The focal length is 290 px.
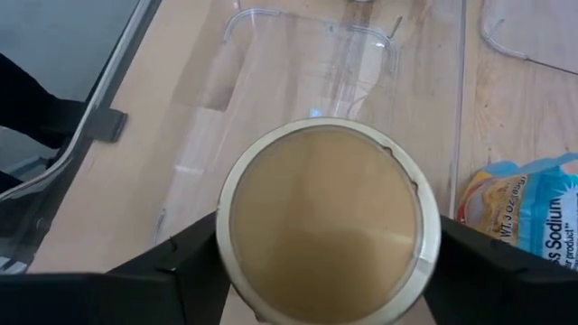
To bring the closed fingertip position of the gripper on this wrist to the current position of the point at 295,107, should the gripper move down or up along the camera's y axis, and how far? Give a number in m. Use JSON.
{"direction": "up", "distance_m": 0.062}

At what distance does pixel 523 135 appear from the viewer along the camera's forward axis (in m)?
0.22

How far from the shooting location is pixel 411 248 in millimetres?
73

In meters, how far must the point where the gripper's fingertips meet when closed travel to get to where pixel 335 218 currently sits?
0.03

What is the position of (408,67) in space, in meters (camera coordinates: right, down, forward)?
(0.098, -0.080, 0.240)

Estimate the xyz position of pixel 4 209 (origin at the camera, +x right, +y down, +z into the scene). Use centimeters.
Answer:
(-20.0, 3.2, 20.2)

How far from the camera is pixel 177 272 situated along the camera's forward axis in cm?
5.9

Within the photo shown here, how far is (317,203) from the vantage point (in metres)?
0.08

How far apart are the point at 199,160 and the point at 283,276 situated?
158 millimetres

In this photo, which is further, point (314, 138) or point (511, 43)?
point (511, 43)

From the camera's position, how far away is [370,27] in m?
0.25

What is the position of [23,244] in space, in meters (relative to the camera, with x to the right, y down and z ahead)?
(-0.181, 0.054, 0.195)

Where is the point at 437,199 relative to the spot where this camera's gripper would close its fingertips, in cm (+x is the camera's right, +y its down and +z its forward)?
(9.4, 0.6, 9.6)

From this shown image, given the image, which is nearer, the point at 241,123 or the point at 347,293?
the point at 347,293

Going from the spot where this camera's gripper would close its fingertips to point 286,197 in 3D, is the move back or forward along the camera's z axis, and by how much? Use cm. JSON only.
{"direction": "back", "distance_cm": 2.8}

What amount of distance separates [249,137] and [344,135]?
14.2 centimetres

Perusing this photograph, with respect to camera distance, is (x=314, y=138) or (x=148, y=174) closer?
(x=314, y=138)

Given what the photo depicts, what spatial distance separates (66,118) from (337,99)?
20.9 cm

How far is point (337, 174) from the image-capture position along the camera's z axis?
82mm

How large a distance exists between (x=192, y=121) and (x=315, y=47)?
11.9 centimetres

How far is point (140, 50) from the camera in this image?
0.804 ft

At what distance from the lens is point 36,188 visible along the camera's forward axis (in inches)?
8.12

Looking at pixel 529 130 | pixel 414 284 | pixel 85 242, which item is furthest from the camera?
pixel 529 130

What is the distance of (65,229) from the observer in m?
0.20

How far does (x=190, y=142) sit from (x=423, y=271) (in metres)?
0.19

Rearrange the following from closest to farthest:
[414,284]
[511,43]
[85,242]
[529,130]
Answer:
[414,284]
[85,242]
[529,130]
[511,43]

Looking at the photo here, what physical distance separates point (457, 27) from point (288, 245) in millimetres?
270
